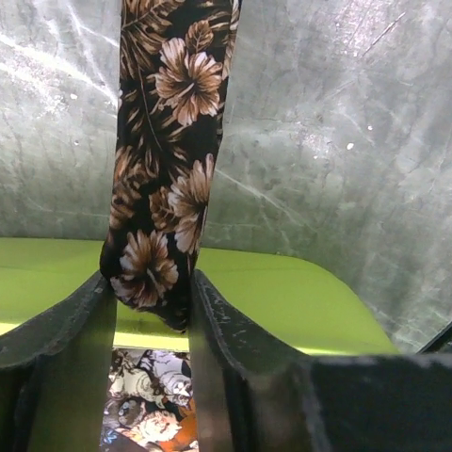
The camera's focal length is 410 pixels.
So if I just push forward from here, do I pass within 1.3 inches of the fabric @ 177,32? Write 1 for yes and 0 for no. -> 0
